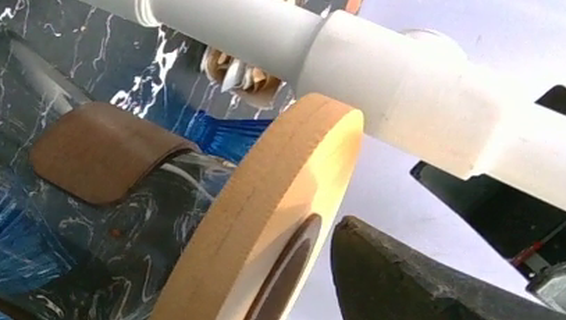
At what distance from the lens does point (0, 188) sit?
5.74 inches

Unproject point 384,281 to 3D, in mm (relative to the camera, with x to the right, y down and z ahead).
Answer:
(18, 23, 118)

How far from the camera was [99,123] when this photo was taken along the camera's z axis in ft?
0.513

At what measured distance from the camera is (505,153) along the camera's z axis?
19.1cm

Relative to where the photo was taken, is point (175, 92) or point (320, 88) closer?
point (320, 88)

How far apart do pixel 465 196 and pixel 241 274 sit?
300 mm

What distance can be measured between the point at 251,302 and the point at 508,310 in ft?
0.198

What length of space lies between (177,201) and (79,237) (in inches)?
1.02

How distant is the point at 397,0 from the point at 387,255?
0.795 meters

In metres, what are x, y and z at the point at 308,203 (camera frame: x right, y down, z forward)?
(0.005, 0.010, 0.146)

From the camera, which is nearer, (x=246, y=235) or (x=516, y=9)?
(x=246, y=235)

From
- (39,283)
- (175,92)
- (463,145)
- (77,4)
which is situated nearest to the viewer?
(39,283)

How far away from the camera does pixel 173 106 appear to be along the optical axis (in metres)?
0.407

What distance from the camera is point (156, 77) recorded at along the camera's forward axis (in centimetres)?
36.6

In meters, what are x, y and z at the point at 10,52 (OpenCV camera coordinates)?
(-0.081, -0.032, 0.168)

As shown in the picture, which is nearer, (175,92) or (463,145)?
(463,145)

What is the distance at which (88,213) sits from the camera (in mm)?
144

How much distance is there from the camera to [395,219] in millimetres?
853

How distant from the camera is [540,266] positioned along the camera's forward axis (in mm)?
389

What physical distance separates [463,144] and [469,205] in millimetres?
226

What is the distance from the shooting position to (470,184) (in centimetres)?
39.1

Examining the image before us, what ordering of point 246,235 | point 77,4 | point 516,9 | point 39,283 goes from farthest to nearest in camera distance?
point 516,9, point 77,4, point 39,283, point 246,235
